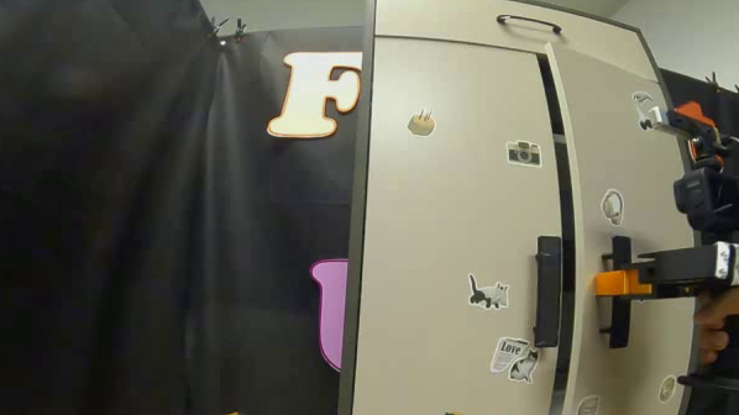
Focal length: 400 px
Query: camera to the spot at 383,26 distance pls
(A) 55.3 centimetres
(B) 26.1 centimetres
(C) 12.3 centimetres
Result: A
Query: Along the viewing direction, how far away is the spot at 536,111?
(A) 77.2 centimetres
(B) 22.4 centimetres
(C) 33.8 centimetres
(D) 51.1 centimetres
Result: D
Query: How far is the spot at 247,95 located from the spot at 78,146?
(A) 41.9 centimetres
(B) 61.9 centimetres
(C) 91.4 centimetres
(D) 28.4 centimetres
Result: B
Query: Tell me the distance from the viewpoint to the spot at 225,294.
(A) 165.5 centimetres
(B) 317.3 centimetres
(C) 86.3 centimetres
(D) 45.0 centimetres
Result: C
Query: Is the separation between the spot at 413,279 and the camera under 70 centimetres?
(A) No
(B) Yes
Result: B
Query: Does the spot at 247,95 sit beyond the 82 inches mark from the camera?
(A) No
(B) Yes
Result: A
